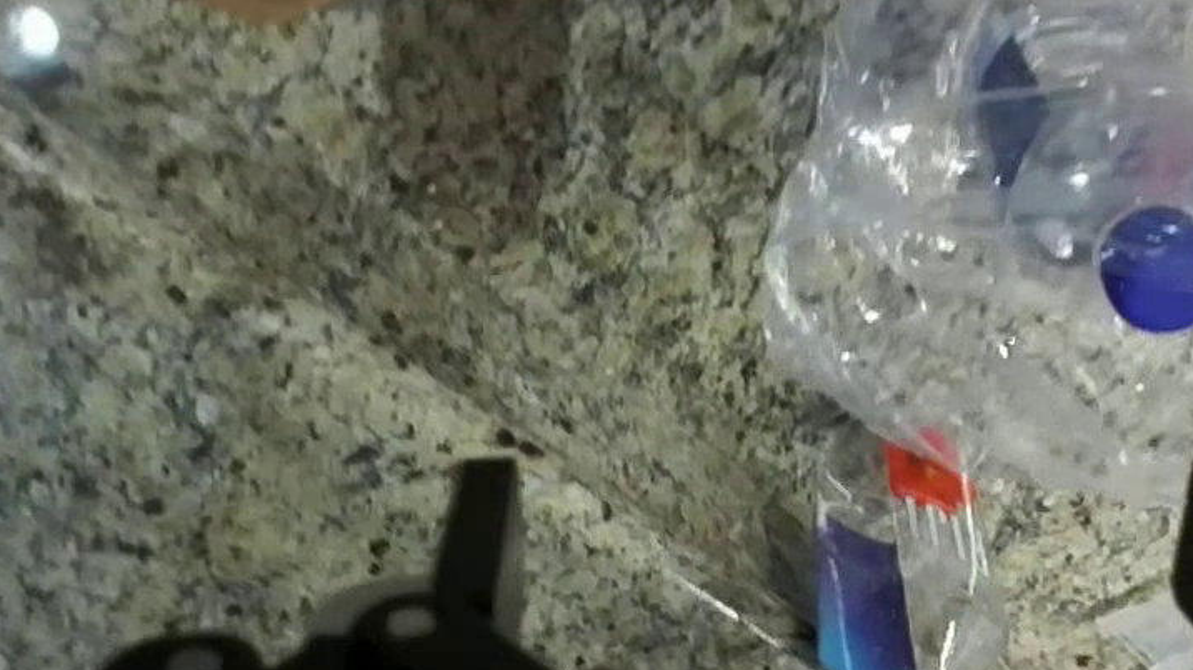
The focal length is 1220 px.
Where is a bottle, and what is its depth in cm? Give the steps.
Location: (908, 604)
Endpoints: (817, 594), (997, 594)
Size in pixels = 997 - 817 = 180 px
Physical size ≈ 7.4 cm
Distance = focal length × physical size / size in pixels = 1220 × 7.4 / 180 = 50.2 cm
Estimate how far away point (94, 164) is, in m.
0.42
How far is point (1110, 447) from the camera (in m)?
0.56
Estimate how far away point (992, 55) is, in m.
0.43
